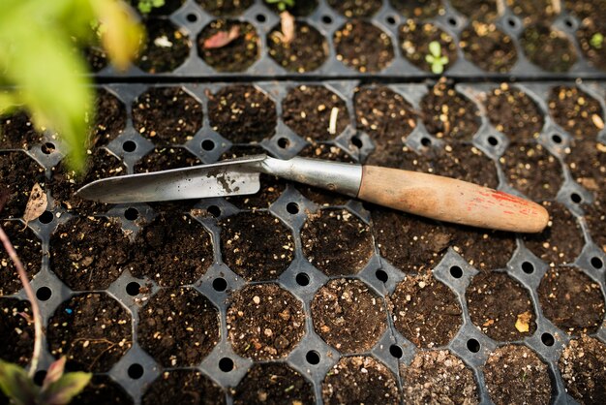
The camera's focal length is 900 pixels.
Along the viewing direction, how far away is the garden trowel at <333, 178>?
54.8 centimeters
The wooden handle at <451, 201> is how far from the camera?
55.1 centimeters
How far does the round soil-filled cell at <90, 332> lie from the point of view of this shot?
51.3 centimeters
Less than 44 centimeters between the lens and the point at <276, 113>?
no
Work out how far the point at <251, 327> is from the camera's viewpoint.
52.8 centimeters
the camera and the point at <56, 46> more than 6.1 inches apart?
yes
